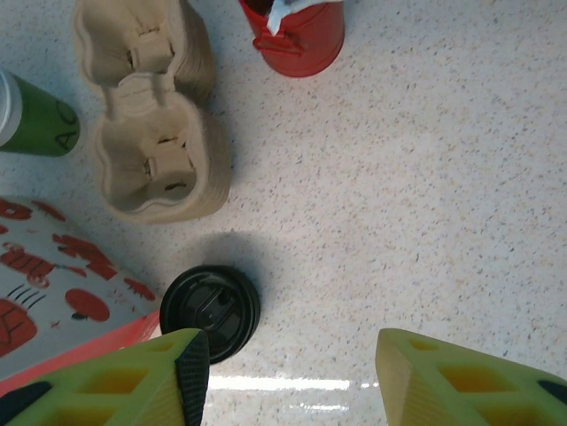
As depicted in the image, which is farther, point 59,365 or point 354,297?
point 354,297

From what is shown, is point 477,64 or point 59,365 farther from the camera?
point 477,64

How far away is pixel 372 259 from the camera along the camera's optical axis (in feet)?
1.145

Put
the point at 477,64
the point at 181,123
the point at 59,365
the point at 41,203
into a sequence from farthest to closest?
the point at 41,203
the point at 477,64
the point at 181,123
the point at 59,365

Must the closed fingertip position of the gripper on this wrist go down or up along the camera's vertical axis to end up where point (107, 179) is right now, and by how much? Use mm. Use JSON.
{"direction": "up", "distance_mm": 66}

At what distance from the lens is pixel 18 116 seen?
313mm

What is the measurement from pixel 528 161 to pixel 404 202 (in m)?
0.120

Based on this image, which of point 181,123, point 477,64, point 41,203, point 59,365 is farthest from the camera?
point 41,203

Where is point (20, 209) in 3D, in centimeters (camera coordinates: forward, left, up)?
(35.3, 27.1, 0.7)

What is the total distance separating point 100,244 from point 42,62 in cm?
23.9

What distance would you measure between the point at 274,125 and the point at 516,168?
24.1 centimetres

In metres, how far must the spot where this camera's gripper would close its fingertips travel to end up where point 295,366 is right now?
0.293

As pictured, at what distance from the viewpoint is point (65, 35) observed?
418 millimetres

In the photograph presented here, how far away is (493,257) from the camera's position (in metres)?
0.329

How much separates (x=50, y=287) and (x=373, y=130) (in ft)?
1.053

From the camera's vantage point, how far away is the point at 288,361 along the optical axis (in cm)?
36.1

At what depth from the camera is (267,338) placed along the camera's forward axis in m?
0.366

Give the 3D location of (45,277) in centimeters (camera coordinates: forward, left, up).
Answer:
(27.8, 19.4, -4.9)

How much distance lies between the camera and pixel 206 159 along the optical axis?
278 mm

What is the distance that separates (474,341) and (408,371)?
0.318 meters

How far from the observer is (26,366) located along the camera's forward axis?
0.204m

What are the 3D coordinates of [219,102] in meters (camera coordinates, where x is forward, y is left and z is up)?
(0.381, 0.072, 0.125)

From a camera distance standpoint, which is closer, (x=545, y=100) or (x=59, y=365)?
(x=59, y=365)

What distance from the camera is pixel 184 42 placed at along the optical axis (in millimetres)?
283

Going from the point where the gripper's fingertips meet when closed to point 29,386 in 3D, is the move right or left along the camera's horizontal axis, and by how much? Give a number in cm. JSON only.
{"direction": "left", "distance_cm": 4.8}

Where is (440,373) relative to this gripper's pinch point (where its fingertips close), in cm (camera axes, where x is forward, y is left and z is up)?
(-2.6, -2.9, 0.4)

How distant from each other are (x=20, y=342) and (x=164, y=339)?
0.194 m
